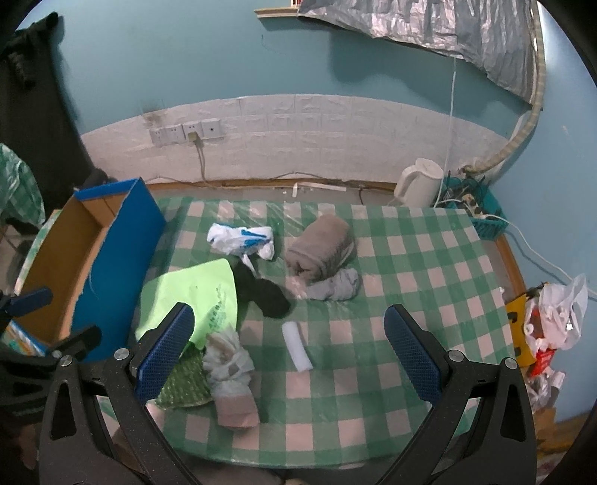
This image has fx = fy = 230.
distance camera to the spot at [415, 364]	7.2 cm
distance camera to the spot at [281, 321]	30.1 cm
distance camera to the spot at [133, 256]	30.4 cm
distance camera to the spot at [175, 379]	22.0 cm
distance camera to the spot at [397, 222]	38.5 cm
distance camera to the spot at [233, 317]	28.7 cm
